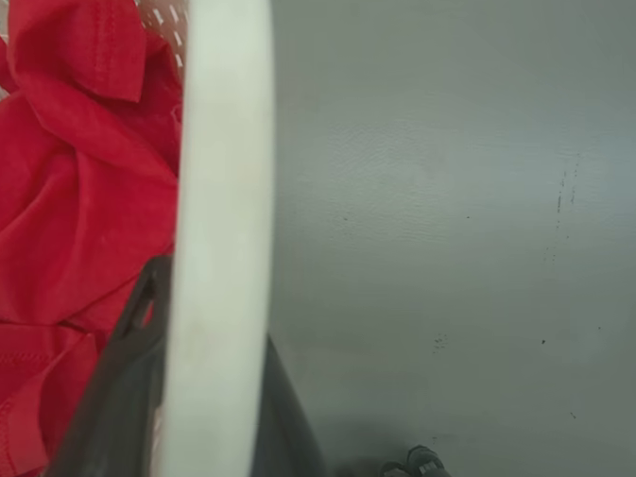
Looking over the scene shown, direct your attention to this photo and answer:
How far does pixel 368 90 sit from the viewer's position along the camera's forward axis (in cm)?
33.8

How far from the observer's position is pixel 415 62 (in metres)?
0.343

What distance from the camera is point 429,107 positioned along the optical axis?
34.4 centimetres

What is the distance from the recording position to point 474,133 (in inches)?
13.63

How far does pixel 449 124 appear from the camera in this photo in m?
0.344

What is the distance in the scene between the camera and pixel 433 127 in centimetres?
34.3
